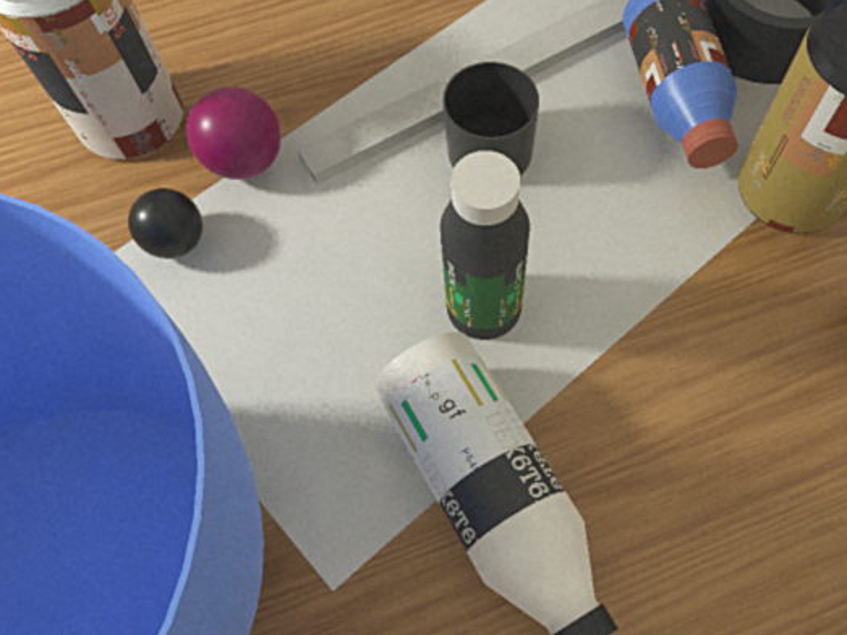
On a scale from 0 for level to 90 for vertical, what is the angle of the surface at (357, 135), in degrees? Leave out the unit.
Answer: 0
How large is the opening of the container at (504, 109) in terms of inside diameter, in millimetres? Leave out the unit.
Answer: 53
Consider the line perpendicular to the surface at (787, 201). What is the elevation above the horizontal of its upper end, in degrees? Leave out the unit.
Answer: 0
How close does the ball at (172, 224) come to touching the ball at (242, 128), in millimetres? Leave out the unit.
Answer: 21
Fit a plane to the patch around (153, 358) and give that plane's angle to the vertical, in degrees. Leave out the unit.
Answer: 11
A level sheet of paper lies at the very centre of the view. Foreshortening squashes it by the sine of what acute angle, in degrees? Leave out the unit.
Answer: 64
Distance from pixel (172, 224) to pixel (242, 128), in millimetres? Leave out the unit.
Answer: 66
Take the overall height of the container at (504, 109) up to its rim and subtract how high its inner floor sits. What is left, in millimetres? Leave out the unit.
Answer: 45
